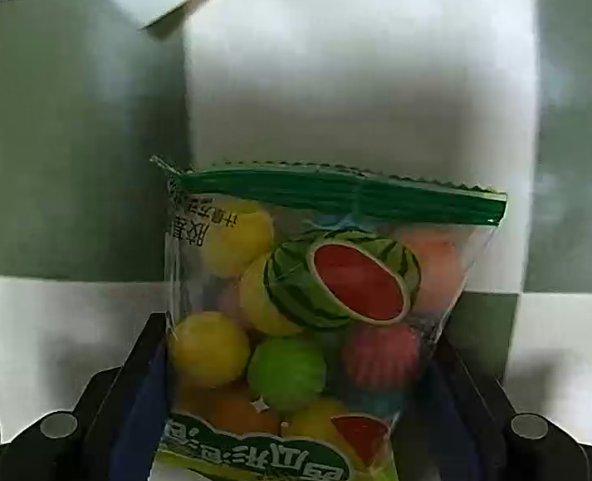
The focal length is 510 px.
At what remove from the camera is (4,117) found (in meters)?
0.106

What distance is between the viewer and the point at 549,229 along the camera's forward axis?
9.9 cm

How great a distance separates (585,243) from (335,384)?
0.061 m

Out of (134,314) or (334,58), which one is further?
(134,314)

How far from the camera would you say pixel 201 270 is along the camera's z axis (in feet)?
0.325

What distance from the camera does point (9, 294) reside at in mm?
121

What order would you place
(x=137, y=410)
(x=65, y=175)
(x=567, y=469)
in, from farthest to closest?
1. (x=65, y=175)
2. (x=137, y=410)
3. (x=567, y=469)

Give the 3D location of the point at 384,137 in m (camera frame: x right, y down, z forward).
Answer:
(0.017, -0.020, 0.097)

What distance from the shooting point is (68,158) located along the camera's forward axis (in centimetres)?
10.7

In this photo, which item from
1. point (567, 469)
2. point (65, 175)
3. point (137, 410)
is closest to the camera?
point (567, 469)

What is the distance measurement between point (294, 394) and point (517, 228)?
2.21 inches

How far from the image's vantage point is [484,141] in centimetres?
9.5

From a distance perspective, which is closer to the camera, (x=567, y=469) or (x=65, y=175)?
(x=567, y=469)

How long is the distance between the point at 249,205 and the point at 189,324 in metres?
0.026

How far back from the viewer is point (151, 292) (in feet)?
0.378

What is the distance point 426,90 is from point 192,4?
0.051 metres

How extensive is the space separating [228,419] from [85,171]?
2.43 inches

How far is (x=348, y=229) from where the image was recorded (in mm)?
92

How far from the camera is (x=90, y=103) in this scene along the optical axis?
103mm

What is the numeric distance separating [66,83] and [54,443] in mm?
76

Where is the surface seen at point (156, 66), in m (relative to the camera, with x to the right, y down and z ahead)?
(-0.029, -0.036, 0.099)

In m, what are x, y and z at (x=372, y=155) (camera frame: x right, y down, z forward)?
(0.015, -0.016, 0.099)
